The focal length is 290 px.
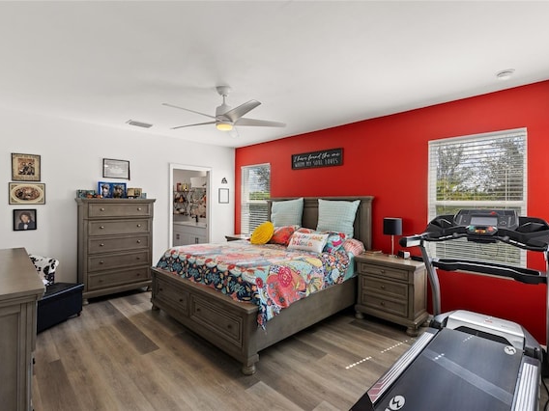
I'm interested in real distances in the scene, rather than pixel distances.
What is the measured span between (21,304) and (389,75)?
3112 mm

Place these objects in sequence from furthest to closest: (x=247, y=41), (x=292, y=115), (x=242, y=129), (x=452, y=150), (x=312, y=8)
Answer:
(x=242, y=129)
(x=292, y=115)
(x=452, y=150)
(x=247, y=41)
(x=312, y=8)

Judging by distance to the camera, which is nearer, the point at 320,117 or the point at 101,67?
the point at 101,67

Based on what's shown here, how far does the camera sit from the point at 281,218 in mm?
4921

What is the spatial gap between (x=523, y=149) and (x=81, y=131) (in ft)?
18.5

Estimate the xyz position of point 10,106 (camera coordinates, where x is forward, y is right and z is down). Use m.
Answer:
(3.73, -3.37, -1.26)

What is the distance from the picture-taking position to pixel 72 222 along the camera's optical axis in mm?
4375

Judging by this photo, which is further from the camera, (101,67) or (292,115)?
(292,115)

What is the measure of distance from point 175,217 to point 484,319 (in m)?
6.92

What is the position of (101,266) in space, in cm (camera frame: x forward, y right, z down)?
(421, -248, 88)

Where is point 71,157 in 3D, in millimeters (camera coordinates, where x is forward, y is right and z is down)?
(4348, -3020, -711)

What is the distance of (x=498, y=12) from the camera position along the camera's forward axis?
182 centimetres

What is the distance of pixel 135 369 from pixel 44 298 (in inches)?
58.7

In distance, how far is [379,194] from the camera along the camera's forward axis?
4.05 m

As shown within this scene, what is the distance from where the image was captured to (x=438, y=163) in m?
3.52

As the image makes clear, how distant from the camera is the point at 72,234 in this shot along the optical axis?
438 centimetres

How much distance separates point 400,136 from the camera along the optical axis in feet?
12.5

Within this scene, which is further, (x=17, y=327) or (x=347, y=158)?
(x=347, y=158)

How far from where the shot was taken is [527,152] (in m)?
2.88

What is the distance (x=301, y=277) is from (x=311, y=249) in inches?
26.5

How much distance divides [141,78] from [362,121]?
2.93m

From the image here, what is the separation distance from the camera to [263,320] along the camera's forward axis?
250 cm

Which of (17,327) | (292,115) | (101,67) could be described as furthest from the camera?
(292,115)
